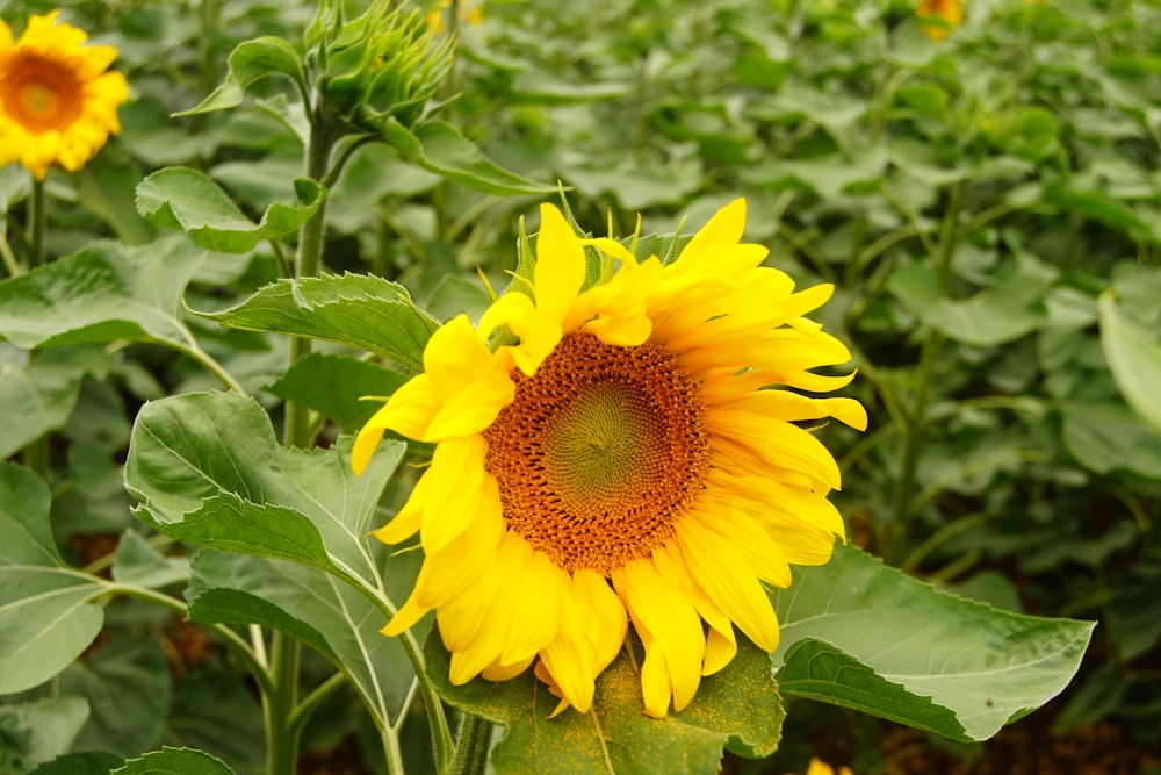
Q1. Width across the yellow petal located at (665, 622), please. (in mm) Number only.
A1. 19

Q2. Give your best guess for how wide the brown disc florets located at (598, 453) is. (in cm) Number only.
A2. 9.4

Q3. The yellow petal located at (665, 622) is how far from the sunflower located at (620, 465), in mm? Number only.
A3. 71

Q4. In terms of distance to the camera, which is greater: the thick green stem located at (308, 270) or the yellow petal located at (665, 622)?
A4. thick green stem

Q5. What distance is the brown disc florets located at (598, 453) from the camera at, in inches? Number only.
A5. 25.6

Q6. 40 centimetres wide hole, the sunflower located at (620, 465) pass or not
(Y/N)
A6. Y.

